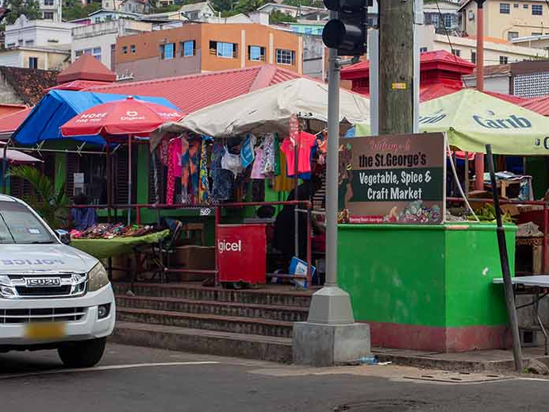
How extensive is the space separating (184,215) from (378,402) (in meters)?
13.2

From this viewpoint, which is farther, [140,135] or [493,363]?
[140,135]

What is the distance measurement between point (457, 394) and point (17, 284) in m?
4.35

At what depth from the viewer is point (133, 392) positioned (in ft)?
32.8

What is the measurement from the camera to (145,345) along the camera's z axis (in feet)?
48.3

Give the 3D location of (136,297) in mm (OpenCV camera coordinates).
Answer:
(-2122, 1416, 17469)

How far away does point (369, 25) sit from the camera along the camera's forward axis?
1166 cm

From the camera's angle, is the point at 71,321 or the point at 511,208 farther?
the point at 511,208

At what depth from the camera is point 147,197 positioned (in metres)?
23.2

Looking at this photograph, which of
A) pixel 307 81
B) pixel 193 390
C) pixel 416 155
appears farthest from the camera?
pixel 307 81

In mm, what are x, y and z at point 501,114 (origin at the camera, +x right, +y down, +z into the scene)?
(3293, -1330, 15801)

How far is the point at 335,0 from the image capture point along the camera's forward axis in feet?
36.9

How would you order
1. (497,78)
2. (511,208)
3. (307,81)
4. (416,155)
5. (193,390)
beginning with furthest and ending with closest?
1. (497,78)
2. (307,81)
3. (511,208)
4. (416,155)
5. (193,390)

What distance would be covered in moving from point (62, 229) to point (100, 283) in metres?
9.23

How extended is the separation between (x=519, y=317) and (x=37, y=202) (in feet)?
35.8

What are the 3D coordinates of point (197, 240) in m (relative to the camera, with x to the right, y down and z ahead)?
(-1.37, 0.62, 20.02)

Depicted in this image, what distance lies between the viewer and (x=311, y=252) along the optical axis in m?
16.5

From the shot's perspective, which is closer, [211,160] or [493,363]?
[493,363]

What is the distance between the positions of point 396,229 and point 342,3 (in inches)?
99.6

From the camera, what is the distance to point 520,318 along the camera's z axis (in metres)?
12.9

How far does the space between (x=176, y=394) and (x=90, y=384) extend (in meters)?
1.20

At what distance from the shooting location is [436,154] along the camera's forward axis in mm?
11742

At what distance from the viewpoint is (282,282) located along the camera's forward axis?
16.9 meters
